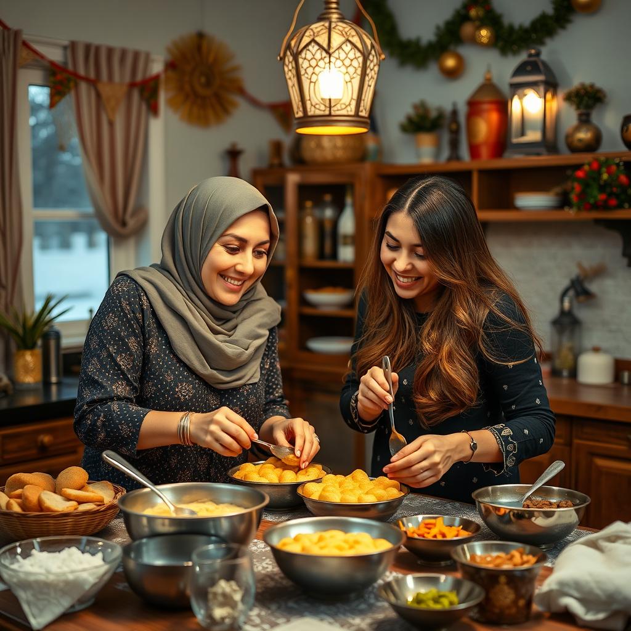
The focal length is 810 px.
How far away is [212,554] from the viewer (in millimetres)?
1264

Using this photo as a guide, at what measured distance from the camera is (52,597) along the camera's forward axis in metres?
1.29

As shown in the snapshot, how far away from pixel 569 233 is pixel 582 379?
0.72 metres

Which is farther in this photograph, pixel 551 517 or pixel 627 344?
pixel 627 344

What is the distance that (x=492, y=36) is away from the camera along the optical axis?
13.2ft

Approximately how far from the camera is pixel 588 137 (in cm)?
362

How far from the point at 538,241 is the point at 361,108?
242 centimetres

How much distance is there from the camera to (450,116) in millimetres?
4316

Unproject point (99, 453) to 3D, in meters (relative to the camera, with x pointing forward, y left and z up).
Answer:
(2.03, 0.54, -0.34)

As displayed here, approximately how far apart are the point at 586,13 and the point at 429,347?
97.6 inches

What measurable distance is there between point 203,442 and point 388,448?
0.63 metres

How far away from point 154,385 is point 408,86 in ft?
9.89

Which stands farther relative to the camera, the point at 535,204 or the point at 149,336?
the point at 535,204

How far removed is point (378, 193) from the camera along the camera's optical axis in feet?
13.9

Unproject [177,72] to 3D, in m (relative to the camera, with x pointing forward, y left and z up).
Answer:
(4.27, 0.73, 1.28)

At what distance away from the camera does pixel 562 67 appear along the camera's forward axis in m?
3.88

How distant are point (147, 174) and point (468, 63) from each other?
1.77 meters

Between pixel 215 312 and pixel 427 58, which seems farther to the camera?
pixel 427 58

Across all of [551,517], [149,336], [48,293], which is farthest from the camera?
[48,293]

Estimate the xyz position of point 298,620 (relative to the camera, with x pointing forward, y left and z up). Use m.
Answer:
(1.27, 0.03, -0.48)

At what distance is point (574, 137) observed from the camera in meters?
3.66

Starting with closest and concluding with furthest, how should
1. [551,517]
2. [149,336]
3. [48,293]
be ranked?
[551,517], [149,336], [48,293]

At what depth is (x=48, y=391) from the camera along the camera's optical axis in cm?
345
